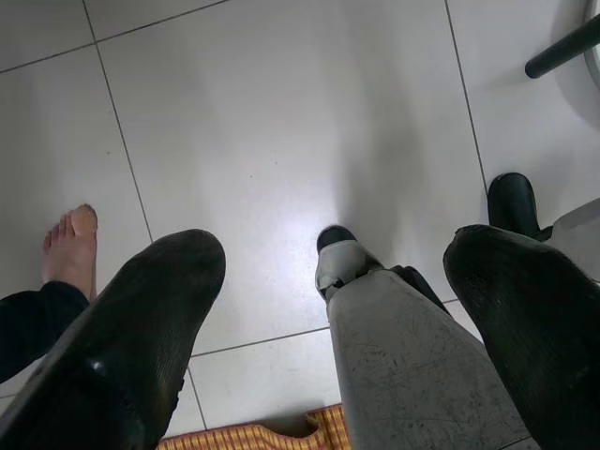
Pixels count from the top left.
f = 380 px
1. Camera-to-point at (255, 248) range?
around 63.7 cm
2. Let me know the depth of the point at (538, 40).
around 59.3 cm
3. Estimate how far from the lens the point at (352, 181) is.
around 61.9 cm
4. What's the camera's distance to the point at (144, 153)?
around 63.7 cm
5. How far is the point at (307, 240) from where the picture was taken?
around 63.1 cm
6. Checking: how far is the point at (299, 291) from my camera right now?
around 63.9 cm
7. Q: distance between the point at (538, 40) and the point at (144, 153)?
around 64.7 cm
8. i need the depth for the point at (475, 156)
around 60.7 cm
